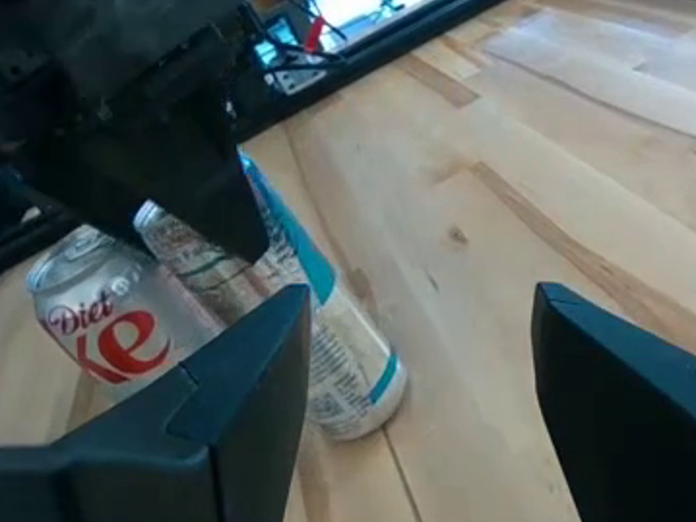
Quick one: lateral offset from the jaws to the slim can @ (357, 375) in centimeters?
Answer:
Left 2.0 cm.
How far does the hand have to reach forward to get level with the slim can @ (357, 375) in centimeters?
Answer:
Roughly 14.0 cm.
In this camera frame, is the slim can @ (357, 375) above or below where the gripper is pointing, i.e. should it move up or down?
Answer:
Down.
